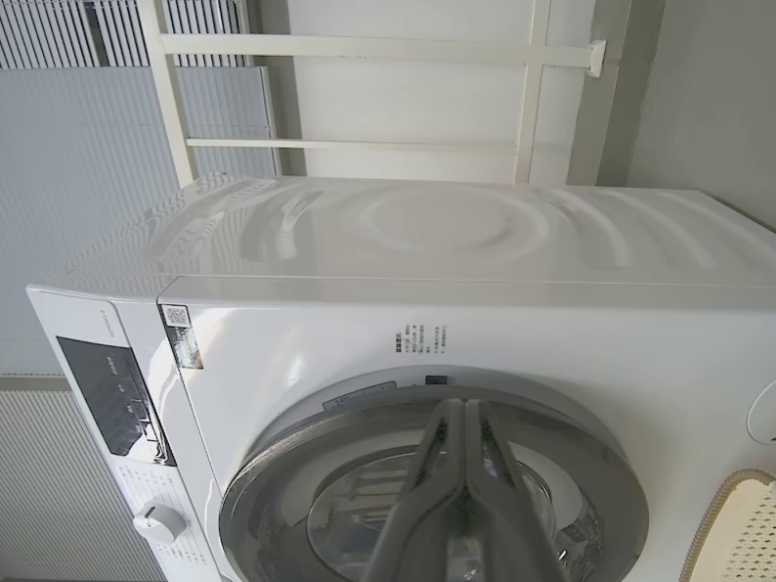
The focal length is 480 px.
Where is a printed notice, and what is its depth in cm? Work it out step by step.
Position in the image: (422, 337)
Endpoints: (395, 337), (447, 339)
Span in the image = sqrt((447 - 395)**2 + (339 - 337)**2) = 52 px
Physical span ~ 4.4 cm
Depth = focal length * physical span / span in the image = 480 * 4.4 / 52 = 40.6 cm
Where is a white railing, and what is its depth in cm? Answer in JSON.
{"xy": [531, 54], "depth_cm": 94.5}
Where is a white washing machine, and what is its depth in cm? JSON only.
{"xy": [279, 315], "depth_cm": 39.6}
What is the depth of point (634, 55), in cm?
87.6
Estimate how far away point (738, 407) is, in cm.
45.9
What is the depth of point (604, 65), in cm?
93.4
